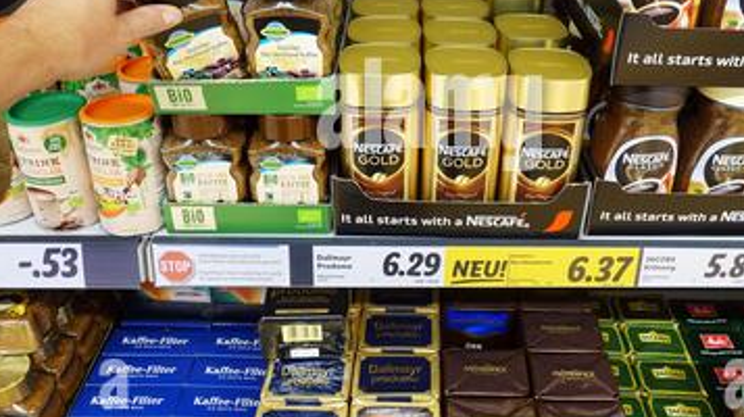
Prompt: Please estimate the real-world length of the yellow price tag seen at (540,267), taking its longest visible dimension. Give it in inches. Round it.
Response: Probably 7 inches.

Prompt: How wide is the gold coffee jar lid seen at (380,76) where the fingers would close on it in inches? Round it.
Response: 3 inches wide.

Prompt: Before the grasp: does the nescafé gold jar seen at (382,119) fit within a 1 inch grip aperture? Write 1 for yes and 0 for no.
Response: 0

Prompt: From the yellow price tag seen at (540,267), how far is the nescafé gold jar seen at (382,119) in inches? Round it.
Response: About 8 inches.

